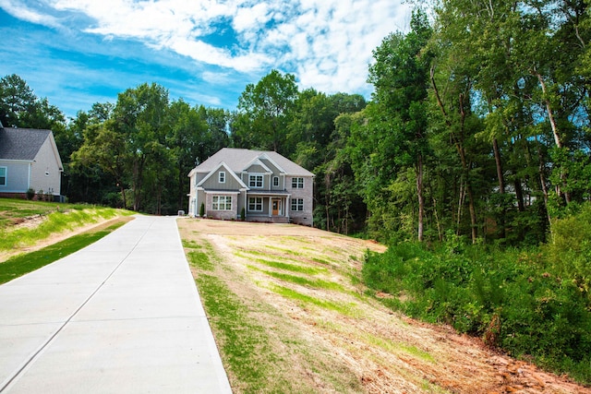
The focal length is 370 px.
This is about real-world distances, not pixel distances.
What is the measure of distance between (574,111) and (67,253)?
76.0 feet

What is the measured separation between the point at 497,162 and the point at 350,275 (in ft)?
43.3

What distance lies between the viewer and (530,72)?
56.5ft

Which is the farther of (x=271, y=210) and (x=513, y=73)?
(x=271, y=210)

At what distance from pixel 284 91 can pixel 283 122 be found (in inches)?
211

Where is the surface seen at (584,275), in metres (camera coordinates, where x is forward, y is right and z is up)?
(11.53, 8.91, -2.42)

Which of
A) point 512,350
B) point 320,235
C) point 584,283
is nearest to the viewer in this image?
point 512,350

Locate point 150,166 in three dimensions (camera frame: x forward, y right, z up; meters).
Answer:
(48.03, -18.65, 3.91)

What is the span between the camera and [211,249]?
13867 mm

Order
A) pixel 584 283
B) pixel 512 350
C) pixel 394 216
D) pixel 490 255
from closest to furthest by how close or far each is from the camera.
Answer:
pixel 512 350 → pixel 584 283 → pixel 490 255 → pixel 394 216

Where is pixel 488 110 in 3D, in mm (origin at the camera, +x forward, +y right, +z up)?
(22578, 11603, 5231)

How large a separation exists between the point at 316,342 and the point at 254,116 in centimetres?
5411

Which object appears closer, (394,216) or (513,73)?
(513,73)

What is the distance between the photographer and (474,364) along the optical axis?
7398mm

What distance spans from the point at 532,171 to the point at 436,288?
13090 millimetres

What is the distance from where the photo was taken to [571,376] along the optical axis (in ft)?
24.9

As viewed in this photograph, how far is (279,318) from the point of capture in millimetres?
6773

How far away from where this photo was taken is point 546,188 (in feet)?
65.5

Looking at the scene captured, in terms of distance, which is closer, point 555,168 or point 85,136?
point 555,168

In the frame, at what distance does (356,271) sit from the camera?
1532 centimetres

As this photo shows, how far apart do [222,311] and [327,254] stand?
36.5ft

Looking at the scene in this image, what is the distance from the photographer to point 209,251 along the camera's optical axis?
43.7 ft

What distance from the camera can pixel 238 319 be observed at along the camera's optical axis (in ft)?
20.2
